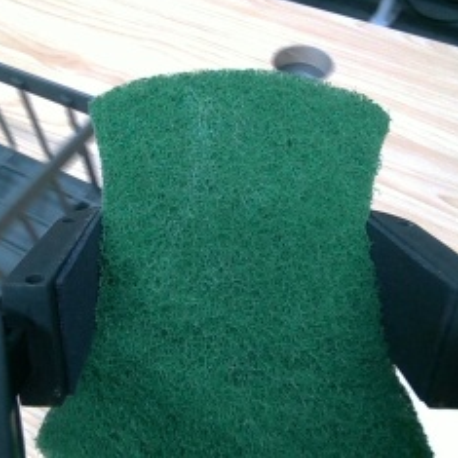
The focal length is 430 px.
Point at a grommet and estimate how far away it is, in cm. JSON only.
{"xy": [303, 57], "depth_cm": 36.0}
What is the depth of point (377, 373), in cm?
7.9
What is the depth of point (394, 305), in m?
0.08
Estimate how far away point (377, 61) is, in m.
0.35
